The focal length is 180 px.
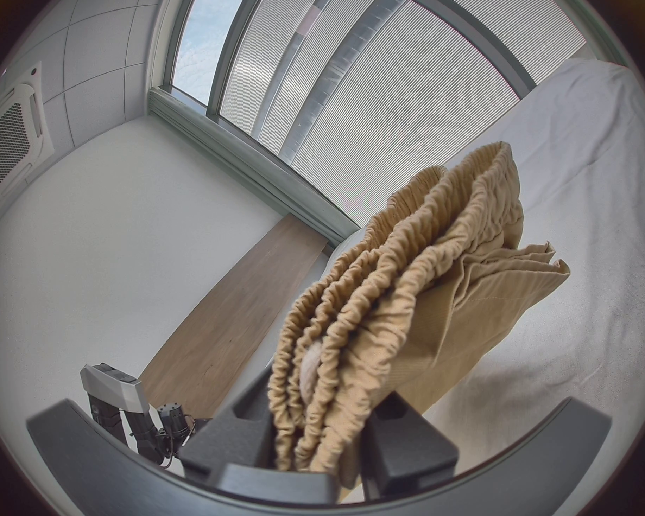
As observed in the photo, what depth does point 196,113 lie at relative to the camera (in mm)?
1047

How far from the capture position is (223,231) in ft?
3.75

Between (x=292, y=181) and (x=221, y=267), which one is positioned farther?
(x=292, y=181)

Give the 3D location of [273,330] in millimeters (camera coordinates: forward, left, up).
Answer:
(961, 272, -403)

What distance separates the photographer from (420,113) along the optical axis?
74.2cm

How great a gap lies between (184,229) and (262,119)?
0.96 metres

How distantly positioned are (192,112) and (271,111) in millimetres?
731

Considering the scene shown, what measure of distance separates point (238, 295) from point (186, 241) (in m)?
0.49

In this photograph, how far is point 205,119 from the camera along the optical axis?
42.22 inches

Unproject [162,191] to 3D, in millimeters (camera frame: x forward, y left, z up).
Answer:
(992, 1142, 473)

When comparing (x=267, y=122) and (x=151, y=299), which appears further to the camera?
(x=267, y=122)

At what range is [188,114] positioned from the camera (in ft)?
3.39

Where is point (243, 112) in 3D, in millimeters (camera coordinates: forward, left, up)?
(1114, 606, 1132)

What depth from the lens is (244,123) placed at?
46.43 inches

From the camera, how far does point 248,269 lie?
1056mm

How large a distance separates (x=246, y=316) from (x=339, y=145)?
1156 millimetres

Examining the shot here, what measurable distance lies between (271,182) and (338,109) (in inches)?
26.52

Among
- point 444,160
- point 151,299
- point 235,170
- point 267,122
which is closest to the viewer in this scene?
point 151,299

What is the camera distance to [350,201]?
1.27 m

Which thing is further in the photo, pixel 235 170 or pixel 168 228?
pixel 235 170

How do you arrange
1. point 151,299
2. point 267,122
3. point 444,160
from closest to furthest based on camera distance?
point 151,299
point 444,160
point 267,122

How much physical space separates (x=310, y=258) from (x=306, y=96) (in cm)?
108.2

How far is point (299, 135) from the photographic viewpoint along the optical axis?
109.9 centimetres
